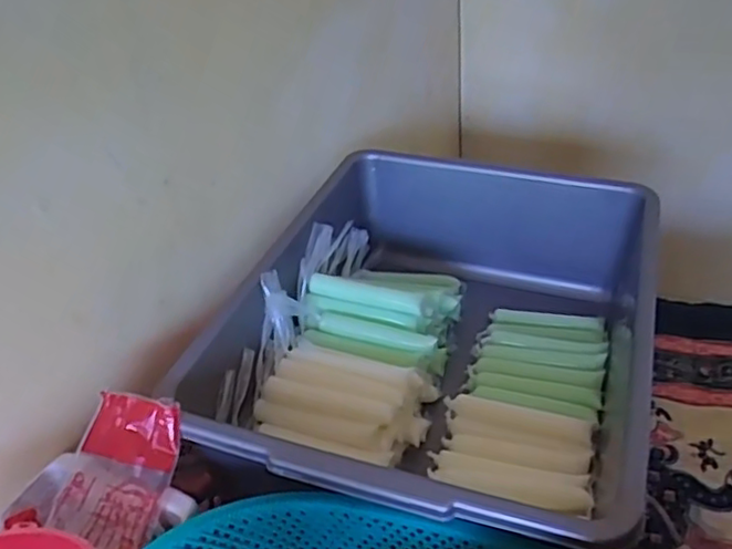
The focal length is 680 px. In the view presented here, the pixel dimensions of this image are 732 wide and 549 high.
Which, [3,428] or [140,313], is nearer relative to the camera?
[3,428]

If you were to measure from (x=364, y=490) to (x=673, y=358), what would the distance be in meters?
0.36

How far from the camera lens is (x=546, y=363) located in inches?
22.82

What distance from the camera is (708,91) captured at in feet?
3.02

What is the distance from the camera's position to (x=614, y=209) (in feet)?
2.08

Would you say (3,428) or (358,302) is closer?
(3,428)

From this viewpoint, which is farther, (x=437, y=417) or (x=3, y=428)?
(x=437, y=417)

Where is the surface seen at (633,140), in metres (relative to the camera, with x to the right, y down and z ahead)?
(0.404, -0.203, 1.024)

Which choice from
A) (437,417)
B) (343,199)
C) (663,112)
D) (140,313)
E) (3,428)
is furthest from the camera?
(663,112)

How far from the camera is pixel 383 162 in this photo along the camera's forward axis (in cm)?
68.9

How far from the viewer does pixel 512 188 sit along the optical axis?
0.66m

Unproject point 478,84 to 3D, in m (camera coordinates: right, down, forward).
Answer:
(0.177, -0.300, 1.069)

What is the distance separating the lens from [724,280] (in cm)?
108.8

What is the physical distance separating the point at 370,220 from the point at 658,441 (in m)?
0.34

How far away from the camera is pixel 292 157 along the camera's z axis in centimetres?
68.5

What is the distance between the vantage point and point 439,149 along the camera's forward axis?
1.16m

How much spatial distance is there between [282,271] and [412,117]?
618 mm

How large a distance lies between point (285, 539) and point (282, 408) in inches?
4.58

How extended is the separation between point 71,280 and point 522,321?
0.39 meters

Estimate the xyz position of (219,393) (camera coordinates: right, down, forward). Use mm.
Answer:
(-107, 86, 499)

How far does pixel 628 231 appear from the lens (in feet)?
2.10

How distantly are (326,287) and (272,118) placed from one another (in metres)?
0.20

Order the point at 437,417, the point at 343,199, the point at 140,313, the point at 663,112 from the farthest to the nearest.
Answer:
the point at 663,112
the point at 343,199
the point at 437,417
the point at 140,313
